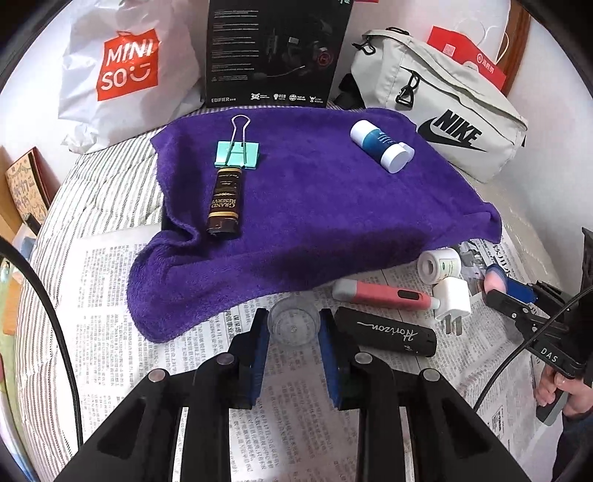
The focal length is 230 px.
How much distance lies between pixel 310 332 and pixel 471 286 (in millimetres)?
181

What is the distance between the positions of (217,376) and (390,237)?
0.14 meters

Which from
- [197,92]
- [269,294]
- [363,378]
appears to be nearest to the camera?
[363,378]

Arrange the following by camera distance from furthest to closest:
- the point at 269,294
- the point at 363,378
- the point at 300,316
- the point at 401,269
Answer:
the point at 401,269 > the point at 269,294 > the point at 300,316 > the point at 363,378

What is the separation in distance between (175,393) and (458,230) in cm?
24.3

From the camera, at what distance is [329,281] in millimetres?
159

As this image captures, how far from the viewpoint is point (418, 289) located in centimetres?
16.9

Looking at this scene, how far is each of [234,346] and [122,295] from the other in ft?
0.36

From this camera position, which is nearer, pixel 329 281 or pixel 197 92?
pixel 329 281

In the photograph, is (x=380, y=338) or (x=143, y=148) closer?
(x=380, y=338)

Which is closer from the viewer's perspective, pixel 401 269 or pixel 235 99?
pixel 401 269

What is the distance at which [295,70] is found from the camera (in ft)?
0.89

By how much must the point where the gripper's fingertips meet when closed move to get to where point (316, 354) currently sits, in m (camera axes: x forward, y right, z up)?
(0.002, 0.015, -0.026)

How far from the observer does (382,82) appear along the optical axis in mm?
267

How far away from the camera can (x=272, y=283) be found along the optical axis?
0.14m

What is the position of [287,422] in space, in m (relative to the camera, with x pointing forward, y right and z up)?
(0.105, -0.003, -0.094)

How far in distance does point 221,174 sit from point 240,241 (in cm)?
7.1

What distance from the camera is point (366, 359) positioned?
7.4cm

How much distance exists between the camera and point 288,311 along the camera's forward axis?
12.6cm

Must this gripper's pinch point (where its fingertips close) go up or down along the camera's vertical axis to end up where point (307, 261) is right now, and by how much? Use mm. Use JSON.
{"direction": "up", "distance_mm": 32}

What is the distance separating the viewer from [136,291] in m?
0.11

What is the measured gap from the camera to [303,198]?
19.6 cm

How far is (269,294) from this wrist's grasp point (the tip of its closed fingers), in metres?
0.03

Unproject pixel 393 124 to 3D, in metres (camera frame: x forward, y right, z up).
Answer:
(0.280, 0.153, 0.202)

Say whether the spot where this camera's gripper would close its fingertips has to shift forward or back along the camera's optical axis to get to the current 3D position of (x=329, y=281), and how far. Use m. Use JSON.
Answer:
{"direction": "forward", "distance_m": 0.028}

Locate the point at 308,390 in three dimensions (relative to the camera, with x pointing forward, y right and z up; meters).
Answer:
(0.118, 0.009, -0.079)

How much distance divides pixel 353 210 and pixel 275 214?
70 mm
